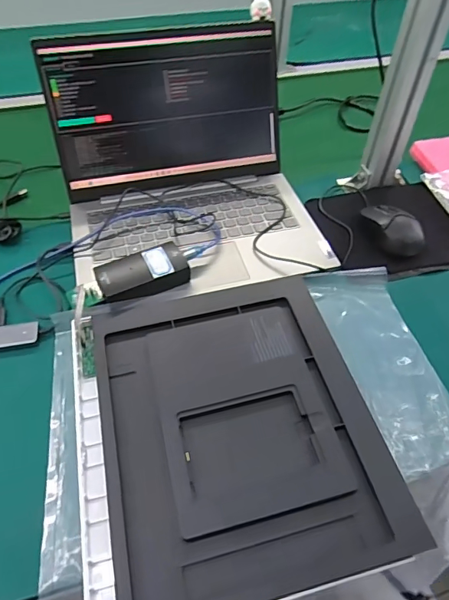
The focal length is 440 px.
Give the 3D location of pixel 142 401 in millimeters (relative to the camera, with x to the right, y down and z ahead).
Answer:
(-79, 98, 426)

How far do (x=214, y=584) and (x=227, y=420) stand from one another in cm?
13.3

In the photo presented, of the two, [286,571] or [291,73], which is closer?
[286,571]

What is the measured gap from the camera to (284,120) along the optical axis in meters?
0.850

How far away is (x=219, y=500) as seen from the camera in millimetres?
379

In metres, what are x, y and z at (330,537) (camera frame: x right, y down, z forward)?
(0.088, 0.196, 0.365)

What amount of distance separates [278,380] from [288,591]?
0.176 meters

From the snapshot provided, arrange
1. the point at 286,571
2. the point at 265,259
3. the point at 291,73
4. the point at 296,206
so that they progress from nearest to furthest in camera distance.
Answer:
1. the point at 286,571
2. the point at 265,259
3. the point at 296,206
4. the point at 291,73

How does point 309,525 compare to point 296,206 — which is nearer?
point 309,525

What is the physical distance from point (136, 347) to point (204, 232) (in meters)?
0.202

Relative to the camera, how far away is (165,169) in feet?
2.164

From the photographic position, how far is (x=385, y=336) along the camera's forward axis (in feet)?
1.671

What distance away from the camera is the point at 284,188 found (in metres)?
0.672

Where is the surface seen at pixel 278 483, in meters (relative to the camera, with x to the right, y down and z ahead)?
(0.048, 0.163, 0.390)

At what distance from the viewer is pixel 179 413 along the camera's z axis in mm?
418

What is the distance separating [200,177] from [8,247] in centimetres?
29.2

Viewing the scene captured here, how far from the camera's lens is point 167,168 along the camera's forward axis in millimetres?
661

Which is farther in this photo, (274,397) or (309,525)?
(274,397)

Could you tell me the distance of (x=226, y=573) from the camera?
0.351 metres

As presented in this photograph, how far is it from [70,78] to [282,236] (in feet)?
1.148

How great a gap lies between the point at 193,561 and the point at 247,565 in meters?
0.044

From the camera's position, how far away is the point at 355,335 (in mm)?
508

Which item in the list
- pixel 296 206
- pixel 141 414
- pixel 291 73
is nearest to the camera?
pixel 141 414
